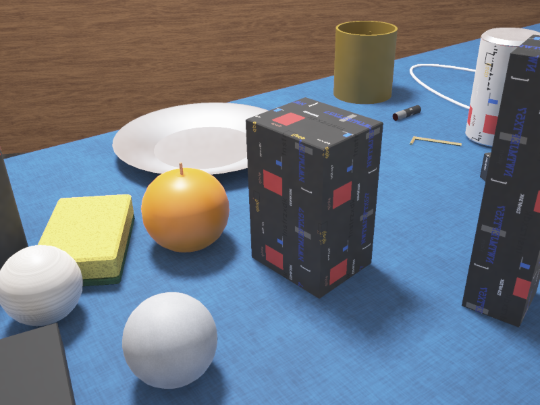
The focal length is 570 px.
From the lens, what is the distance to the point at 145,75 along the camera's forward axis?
107.02 inches

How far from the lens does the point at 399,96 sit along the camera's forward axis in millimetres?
804

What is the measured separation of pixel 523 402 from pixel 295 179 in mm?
199

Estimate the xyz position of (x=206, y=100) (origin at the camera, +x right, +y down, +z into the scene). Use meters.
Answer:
(-0.312, -0.503, 2.825)

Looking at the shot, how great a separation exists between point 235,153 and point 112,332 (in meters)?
0.291

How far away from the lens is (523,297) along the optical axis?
1.266 ft

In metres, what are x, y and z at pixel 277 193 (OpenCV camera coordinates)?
(0.006, -0.007, 0.418)

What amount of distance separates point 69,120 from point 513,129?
8.858 ft

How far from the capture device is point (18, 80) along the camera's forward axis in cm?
264.3

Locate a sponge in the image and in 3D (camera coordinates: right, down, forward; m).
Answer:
(93,235), at (-0.143, 0.027, 0.463)

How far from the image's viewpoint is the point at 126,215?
1.617 feet

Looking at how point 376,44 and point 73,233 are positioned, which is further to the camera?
point 376,44

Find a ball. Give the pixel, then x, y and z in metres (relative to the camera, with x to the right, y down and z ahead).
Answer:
[169, 340], at (-0.057, 0.079, 0.327)

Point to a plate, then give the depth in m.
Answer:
(187, 138), 0.682 m

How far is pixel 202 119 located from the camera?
0.720m

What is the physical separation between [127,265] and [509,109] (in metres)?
0.311

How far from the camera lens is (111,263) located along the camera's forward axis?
43.9 centimetres

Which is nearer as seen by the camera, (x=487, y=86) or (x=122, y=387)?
(x=122, y=387)

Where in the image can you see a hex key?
[434,141]

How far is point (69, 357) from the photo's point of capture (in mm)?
383

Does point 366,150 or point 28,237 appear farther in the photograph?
point 28,237
